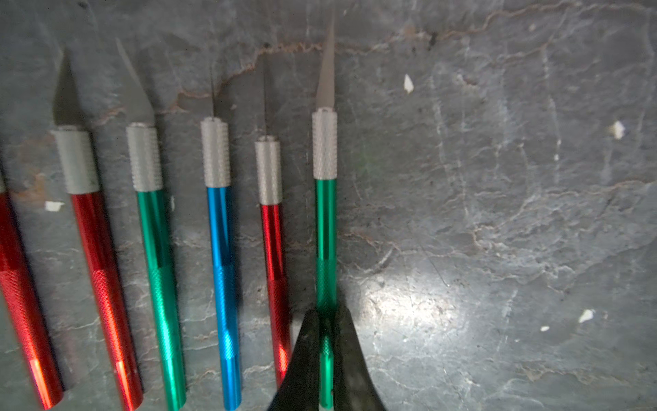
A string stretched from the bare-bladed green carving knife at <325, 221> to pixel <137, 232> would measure 3 in.
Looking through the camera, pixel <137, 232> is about 4 in away.
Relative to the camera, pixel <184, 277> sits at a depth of 4 in.
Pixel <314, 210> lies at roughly 3 in from the camera.
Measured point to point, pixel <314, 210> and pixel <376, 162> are 1 in apart.
